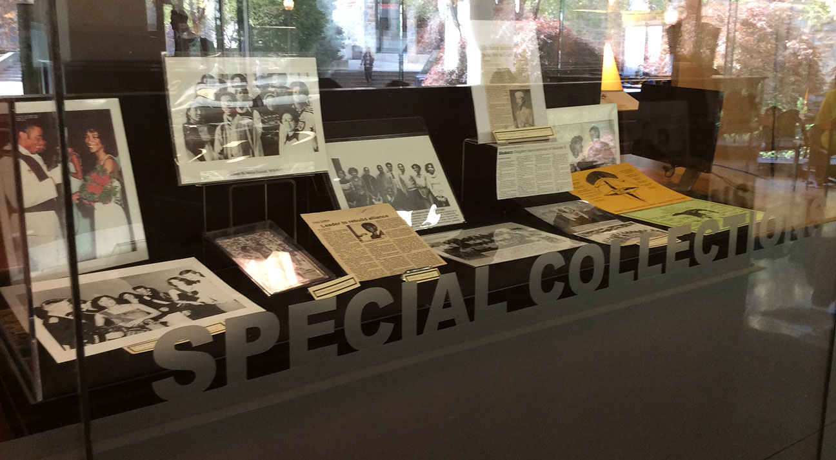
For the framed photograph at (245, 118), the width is 21 centimetres.
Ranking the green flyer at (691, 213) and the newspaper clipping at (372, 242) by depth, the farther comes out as the green flyer.
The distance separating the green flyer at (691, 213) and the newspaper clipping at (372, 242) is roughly 67 centimetres.
